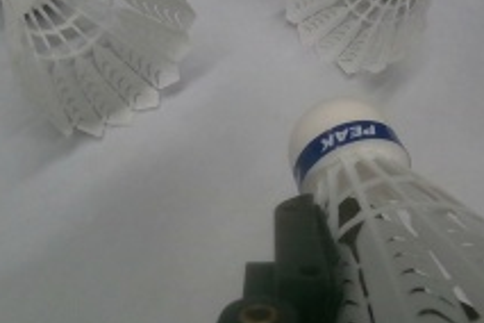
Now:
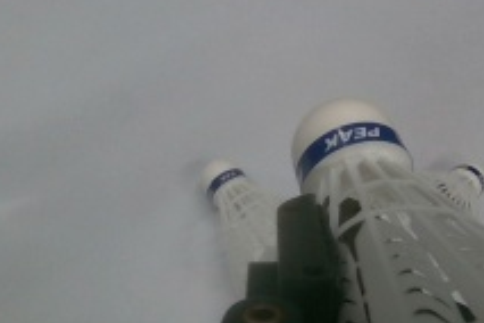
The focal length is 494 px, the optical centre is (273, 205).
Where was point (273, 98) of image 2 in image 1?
out of view
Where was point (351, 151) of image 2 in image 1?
moved
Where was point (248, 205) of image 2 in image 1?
out of view
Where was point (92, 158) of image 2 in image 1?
out of view
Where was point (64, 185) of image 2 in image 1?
out of view
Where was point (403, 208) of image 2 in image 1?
moved
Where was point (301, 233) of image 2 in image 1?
on the gripper
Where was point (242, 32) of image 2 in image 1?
out of view
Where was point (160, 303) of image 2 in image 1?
out of view
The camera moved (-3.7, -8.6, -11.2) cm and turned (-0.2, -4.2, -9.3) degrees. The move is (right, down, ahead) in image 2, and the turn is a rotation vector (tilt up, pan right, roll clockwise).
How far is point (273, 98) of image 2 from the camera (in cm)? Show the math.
Match in image 1: out of view, so can't triangulate
Depth by eye ~ 34.0 cm
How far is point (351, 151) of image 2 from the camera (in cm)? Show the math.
Match in image 1: it moved, so can't triangulate
Depth by eye ~ 11.8 cm
